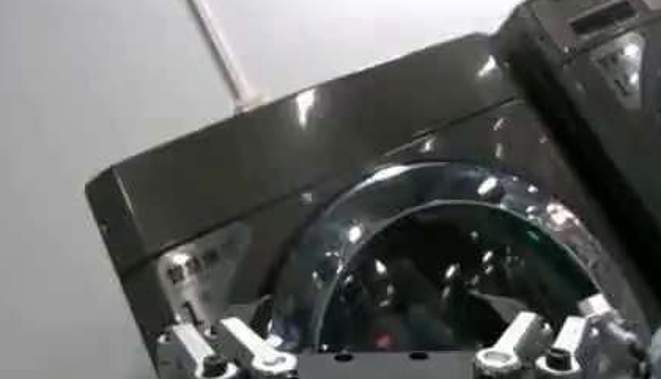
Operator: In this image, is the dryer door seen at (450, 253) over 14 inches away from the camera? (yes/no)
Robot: Yes.
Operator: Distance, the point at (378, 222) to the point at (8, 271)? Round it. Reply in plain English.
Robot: The distance is about 46 inches.
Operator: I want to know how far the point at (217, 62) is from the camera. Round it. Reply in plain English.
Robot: The depth is 67 inches.
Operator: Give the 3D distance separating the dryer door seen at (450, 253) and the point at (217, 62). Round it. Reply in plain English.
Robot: It comes to 49 inches.
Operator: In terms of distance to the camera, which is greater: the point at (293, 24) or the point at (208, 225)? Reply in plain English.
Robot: Farther: the point at (293, 24)
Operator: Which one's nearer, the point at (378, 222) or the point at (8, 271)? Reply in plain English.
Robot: The point at (378, 222) is nearer.
